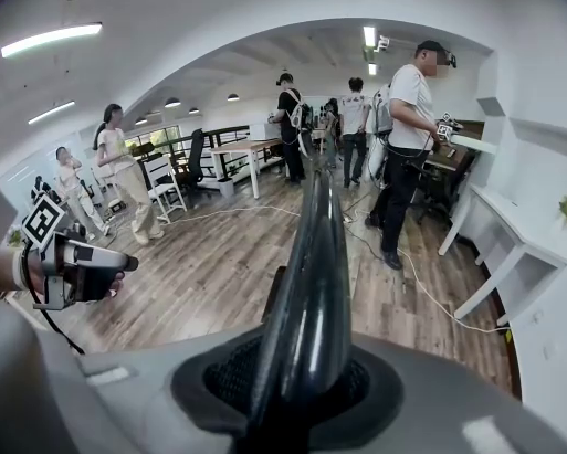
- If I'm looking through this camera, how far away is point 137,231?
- Around 171.1cm.
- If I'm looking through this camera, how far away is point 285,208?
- Around 225.0cm.
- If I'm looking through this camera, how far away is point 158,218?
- Around 222.1cm.
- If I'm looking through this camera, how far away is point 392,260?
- Around 126.3cm.
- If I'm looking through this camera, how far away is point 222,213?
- Around 225.1cm.
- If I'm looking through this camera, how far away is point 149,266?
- Around 145.5cm.
